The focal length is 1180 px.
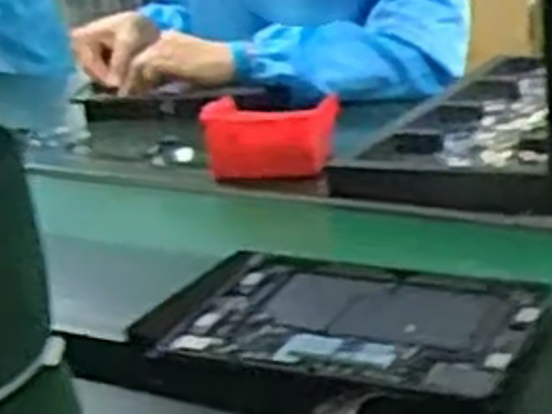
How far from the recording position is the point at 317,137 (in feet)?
3.69

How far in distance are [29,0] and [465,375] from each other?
1.13 m

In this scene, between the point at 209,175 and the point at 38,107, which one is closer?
the point at 209,175

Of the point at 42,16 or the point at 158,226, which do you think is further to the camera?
the point at 42,16

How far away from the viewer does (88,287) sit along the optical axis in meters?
0.96

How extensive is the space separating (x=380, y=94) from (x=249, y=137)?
0.25 m

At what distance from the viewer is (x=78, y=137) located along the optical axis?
1.29 meters

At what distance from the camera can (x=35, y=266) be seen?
0.39 metres

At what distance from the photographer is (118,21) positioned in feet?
4.61

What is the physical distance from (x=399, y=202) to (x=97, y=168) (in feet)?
1.08

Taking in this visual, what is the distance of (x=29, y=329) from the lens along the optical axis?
0.39 m

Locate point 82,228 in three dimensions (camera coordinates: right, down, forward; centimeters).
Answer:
(-17.2, 2.0, 106.8)

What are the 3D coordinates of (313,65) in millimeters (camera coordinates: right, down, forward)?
(42, -153, 1298)

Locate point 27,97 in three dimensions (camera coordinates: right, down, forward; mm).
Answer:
(-353, -154, 1723)

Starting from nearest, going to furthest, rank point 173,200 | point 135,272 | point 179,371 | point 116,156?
point 179,371, point 135,272, point 173,200, point 116,156

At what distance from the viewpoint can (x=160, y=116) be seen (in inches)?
54.33

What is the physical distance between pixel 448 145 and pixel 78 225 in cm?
35.3

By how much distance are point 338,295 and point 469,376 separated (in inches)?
6.29

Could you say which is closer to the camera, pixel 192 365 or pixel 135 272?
pixel 192 365

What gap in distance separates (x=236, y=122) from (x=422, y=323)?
1.157ft

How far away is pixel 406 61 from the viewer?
1330 mm

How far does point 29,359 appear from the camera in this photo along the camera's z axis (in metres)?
0.39

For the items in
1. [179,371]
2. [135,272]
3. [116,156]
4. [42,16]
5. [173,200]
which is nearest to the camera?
[179,371]
